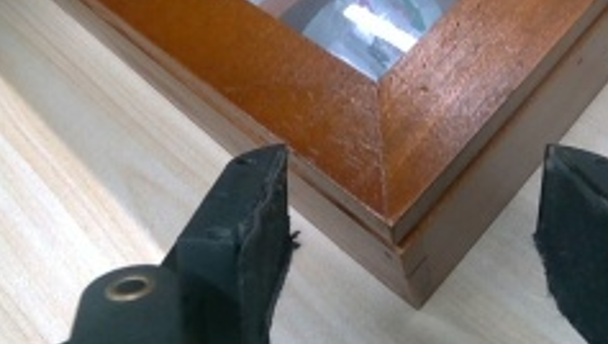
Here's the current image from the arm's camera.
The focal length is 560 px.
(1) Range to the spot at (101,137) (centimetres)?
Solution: I'd say 20.3 centimetres.
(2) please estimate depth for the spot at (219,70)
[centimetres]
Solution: Depth: 12.3 centimetres.
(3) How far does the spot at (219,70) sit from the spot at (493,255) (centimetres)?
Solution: It's about 8.8 centimetres.
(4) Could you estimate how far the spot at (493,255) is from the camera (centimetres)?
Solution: It's roughly 15.0 centimetres from the lens.
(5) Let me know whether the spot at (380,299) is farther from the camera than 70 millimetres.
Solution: yes
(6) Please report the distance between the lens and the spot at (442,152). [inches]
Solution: Looks like 4.1 inches.
